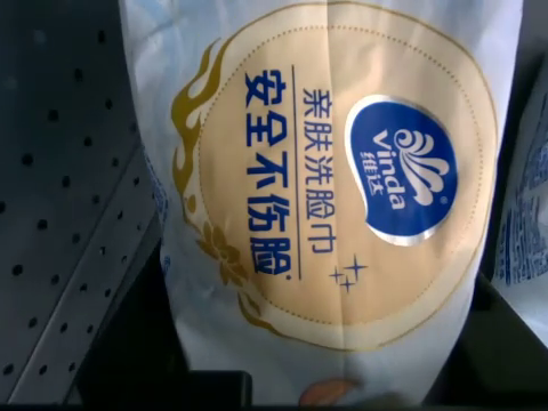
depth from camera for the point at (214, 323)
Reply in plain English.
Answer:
Estimated at 8.0 centimeters.
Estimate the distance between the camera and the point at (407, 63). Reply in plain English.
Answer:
Roughly 6.9 centimeters from the viewpoint.
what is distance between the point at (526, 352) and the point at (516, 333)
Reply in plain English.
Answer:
approx 0.5 centimeters
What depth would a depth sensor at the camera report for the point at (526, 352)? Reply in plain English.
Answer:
It's 8.3 centimeters away.
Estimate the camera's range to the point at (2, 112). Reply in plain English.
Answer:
I'd estimate 16.1 centimeters.
